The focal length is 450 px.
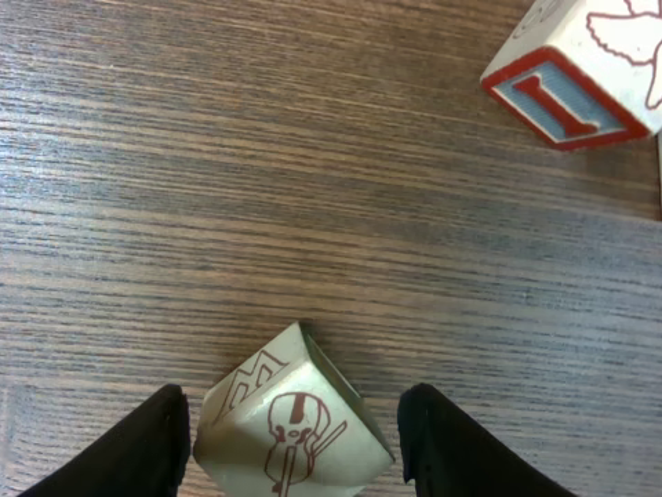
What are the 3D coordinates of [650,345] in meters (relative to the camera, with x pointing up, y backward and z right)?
(-0.028, -0.133, 0.091)

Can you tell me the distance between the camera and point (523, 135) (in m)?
0.12

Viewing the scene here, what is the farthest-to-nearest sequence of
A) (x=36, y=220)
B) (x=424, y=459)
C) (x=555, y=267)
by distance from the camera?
(x=555, y=267) > (x=36, y=220) > (x=424, y=459)

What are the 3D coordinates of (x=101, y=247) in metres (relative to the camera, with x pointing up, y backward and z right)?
(0.000, -0.108, -0.057)

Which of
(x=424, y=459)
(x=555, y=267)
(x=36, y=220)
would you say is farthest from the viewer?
(x=555, y=267)

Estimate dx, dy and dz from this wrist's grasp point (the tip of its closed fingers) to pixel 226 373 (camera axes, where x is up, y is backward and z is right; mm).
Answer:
(1, -21, -20)

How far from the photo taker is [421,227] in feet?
0.39

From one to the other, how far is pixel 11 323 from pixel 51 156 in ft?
0.14

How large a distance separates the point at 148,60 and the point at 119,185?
1.23 inches

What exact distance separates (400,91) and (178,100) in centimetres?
5.6

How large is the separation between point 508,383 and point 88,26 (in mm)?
142

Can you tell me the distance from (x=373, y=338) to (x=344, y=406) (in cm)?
3.4

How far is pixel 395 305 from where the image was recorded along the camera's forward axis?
4.75 inches

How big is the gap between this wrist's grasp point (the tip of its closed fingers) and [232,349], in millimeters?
29

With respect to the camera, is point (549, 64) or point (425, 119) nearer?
point (549, 64)

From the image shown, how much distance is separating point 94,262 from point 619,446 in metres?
0.16

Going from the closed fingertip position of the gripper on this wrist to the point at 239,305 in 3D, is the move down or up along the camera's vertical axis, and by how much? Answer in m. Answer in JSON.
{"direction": "up", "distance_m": 0.019}

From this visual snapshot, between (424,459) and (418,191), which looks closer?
(424,459)

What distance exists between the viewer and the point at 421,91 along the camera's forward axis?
11.6 centimetres

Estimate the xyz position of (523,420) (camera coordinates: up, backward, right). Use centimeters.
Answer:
(-4.9, -13.0, 5.4)

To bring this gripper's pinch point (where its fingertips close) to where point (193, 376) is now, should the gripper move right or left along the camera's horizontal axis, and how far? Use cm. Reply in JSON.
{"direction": "left", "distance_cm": 2.9}

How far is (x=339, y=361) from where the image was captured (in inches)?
4.73

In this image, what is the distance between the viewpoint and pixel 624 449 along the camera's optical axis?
13.5 centimetres

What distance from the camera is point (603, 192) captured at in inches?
4.93

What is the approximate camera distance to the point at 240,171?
0.11 metres

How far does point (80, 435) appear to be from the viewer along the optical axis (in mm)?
112
